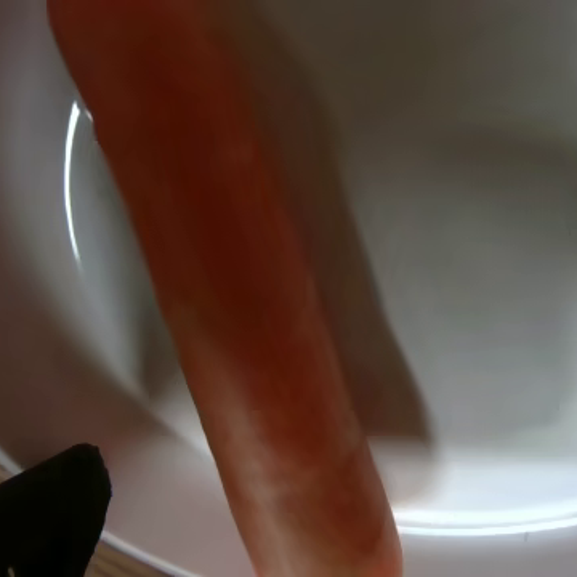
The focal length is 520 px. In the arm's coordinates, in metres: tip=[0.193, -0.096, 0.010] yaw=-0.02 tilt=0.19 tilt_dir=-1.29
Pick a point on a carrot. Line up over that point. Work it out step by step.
Carrot: at (156, 69)
Going straight down, the gripper lands at: (351, 474)
Offset right in the picture ≈ -0.025 m
Offset up in the picture ≈ 0.067 m
Picture right, in the arm's axes = (cos(yaw), sin(yaw)) = (cos(-0.02), sin(-0.02)) = (1.000, -0.020)
Picture up, in the arm's axes = (-sin(yaw), cos(yaw)) = (0.020, 1.000)
Move = offset right · picture right + offset up · picture up = -0.025 · (1.000, -0.020) + 0.067 · (0.020, 1.000) = (-0.024, 0.068) m
Target = tip + move = (0.193, -0.096) + (-0.024, 0.068) = (0.169, -0.028) m
Length of the move = √((-0.024)² + 0.068²) = 0.072 m
Already lined up (within 0.02 m)? 0.072 ≥ 0.02, so no
